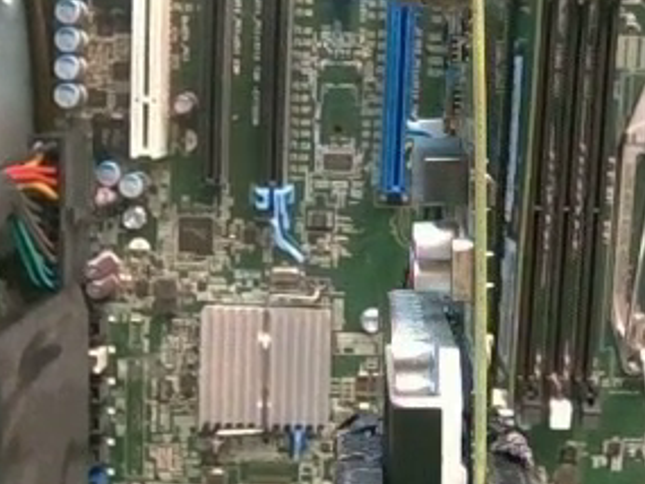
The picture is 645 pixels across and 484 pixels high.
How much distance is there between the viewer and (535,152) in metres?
0.297

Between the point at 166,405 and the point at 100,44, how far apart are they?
0.415 feet

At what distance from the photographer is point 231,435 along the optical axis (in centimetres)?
31.4

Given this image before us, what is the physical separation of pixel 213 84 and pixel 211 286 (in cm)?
6.9

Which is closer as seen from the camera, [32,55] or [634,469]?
[32,55]

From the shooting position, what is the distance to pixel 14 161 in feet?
0.879

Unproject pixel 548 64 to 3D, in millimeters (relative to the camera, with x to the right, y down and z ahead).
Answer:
(76, -59, 290)

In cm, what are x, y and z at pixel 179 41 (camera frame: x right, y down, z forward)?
(-4.7, -6.7, 29.7)

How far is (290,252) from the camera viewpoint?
0.293 m

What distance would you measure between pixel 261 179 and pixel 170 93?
0.042m

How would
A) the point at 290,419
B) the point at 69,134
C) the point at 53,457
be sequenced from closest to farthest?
the point at 53,457 → the point at 69,134 → the point at 290,419

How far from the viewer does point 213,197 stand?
1.005ft

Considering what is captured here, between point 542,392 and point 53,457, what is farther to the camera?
point 542,392

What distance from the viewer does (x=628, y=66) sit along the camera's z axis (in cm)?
29.2

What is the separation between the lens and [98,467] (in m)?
0.322

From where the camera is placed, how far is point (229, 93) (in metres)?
0.298

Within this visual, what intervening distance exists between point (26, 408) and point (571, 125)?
18.9 cm

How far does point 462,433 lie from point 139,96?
19.0 centimetres

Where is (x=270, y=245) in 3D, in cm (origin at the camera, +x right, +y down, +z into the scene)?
(-1.7, 0.1, 30.8)

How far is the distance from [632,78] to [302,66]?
0.367 ft

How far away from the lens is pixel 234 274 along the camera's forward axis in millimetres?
311

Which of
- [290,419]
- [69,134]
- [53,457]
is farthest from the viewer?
[290,419]

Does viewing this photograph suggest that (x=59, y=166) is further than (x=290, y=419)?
No
